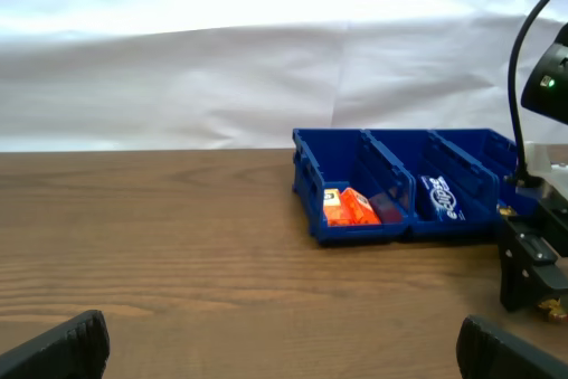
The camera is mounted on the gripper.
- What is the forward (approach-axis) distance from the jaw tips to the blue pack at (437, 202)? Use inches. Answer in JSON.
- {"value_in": 12.5}
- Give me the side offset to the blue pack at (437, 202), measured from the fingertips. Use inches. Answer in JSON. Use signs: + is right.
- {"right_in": 6.7}
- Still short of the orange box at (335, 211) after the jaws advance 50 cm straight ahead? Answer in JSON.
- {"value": false}
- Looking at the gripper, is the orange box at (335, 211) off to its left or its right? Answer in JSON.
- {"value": "right"}
